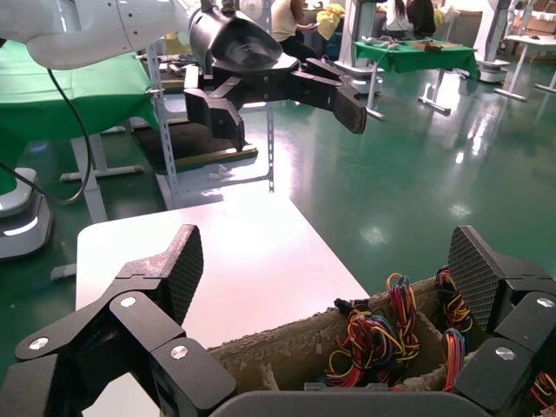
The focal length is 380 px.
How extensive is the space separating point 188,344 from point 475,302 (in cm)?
9.3

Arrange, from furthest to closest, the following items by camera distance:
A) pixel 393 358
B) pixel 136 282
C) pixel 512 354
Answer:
1. pixel 393 358
2. pixel 136 282
3. pixel 512 354

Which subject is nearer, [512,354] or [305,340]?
[512,354]

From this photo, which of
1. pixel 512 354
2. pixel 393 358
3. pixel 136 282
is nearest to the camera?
pixel 512 354

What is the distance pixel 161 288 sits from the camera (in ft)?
0.369

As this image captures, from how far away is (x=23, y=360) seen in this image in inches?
3.23

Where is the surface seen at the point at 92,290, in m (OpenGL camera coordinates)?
(-0.308, -0.137, -0.646)

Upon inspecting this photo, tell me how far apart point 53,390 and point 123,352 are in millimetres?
24

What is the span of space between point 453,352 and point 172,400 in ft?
1.199

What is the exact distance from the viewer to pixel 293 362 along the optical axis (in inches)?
16.75

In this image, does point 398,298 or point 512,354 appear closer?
point 512,354

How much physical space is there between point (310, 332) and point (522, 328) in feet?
1.167

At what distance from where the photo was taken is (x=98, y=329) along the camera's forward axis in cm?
9.7

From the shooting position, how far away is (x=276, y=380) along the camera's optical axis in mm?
426

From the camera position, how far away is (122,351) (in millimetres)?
99

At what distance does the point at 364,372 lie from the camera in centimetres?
42.4

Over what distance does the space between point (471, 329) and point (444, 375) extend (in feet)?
0.316

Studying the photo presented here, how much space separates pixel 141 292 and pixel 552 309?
0.351 feet

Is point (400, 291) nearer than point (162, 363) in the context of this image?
No

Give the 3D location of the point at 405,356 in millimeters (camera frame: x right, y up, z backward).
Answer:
(148, -172, -428)

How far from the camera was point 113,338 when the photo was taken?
95 millimetres

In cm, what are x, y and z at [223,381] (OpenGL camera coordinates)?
(-1.0, -3.3, -7.3)

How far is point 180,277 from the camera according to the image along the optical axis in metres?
0.123
